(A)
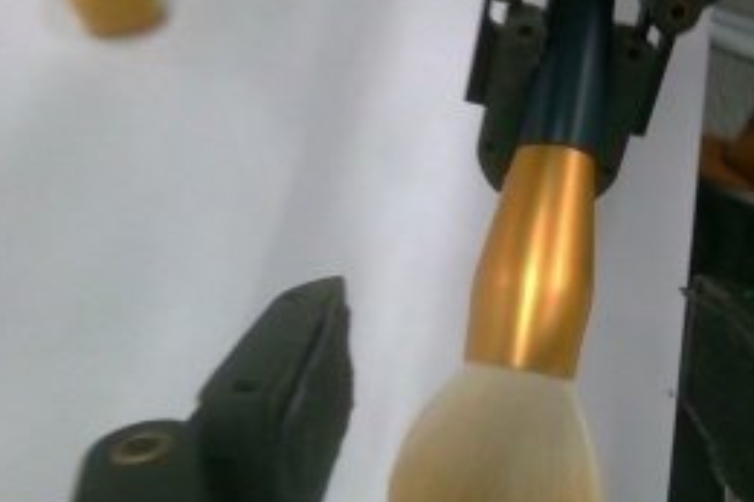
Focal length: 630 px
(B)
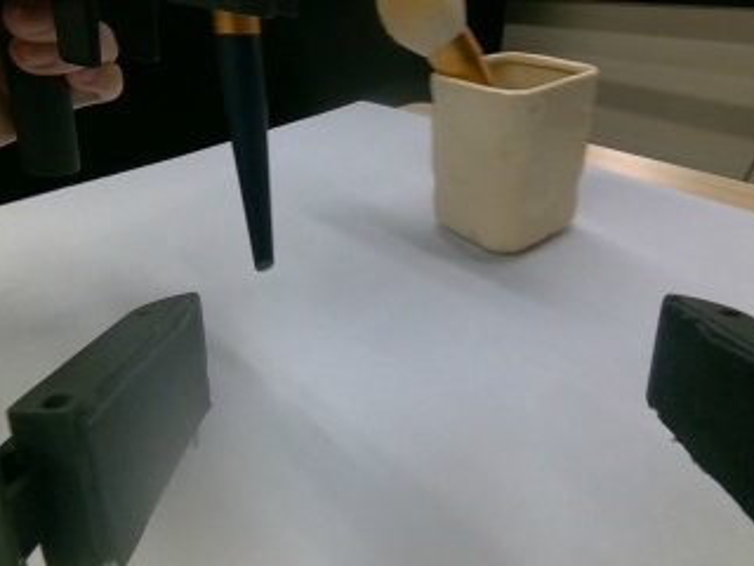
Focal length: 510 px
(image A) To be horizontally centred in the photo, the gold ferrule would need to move left.
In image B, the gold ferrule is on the left.
